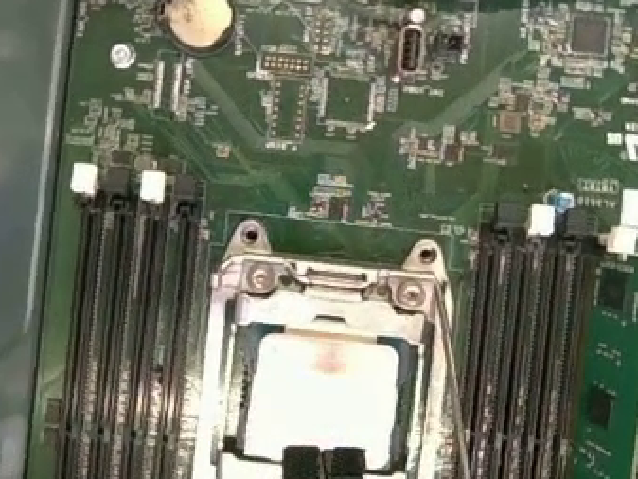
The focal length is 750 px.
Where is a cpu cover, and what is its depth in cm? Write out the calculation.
Pixel: (324, 283)
Endpoints: (200, 378), (454, 372)
Span in pixels = sqrt((454 - 200)^2 + (378 - 372)^2) = 254 px
Actual span: about 7.9 cm
Depth = focal length * actual span / span in pixels = 750 * 7.9 / 254 = 23.3 cm
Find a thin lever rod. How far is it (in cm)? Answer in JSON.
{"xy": [447, 381], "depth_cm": 23.4}
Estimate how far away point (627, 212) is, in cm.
23.6
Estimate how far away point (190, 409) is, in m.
0.235
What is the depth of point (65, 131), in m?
0.239
